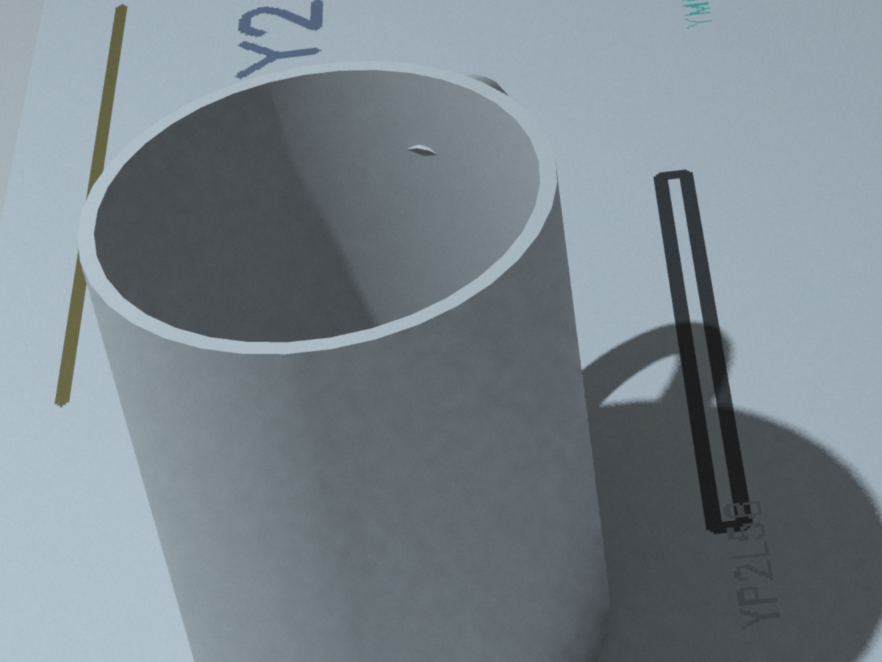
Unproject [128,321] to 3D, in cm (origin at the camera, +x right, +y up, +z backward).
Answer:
(-5.3, 0.2, -41.7)

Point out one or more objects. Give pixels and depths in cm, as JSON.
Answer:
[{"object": "mug", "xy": [367, 435], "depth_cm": 41.7}]

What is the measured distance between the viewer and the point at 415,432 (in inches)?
16.50

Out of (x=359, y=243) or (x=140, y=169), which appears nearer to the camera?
(x=140, y=169)

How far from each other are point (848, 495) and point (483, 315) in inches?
5.29

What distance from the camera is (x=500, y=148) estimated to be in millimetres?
460

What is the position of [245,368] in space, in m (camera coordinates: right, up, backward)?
(-0.033, -0.006, -0.408)

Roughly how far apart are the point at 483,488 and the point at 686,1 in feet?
0.894

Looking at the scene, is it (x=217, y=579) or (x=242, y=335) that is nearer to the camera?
(x=217, y=579)

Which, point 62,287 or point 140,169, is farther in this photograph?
point 62,287

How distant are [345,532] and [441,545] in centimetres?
1.8

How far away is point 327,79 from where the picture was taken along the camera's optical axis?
1.540 feet

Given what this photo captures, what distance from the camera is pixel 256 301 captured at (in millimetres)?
496

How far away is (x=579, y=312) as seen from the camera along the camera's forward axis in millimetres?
575

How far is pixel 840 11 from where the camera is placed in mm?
658

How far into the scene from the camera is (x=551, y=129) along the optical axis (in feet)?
2.079

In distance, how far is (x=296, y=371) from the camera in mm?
407

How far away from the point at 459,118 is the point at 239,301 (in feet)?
0.207
